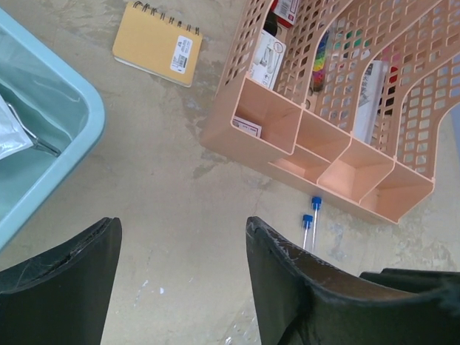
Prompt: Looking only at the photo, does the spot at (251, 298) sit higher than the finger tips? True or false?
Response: False

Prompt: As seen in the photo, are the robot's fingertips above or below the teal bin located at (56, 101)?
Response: Below

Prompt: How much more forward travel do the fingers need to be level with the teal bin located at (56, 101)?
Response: About 14.4 centimetres

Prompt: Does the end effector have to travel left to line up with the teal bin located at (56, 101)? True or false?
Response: True

